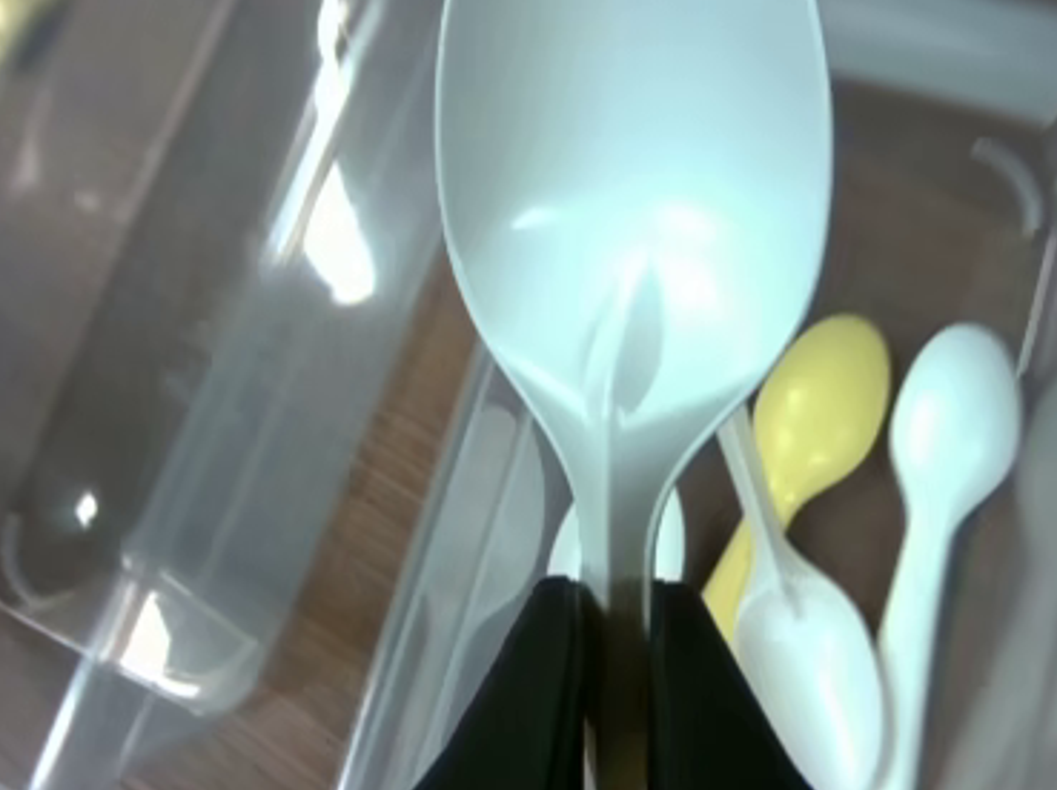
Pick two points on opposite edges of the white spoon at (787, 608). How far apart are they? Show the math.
Real size ≈ 2.9 cm
Edge pixels: (737, 634), (834, 585)
Size in pixels = sqrt((834 - 737)^2 + (634 - 585)^2) = 109 px
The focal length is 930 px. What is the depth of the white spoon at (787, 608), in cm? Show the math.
Distance from the camera = focal length * real size / size in pixels = 930 * 2.9 / 109 = 24.7 cm
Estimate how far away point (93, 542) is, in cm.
30.1
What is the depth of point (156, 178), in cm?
32.0
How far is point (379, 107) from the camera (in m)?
0.310
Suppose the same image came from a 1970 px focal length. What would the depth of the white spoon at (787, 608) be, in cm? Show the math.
Distance from the camera = focal length * real size / size in pixels = 1970 * 2.9 / 109 = 52.4 cm
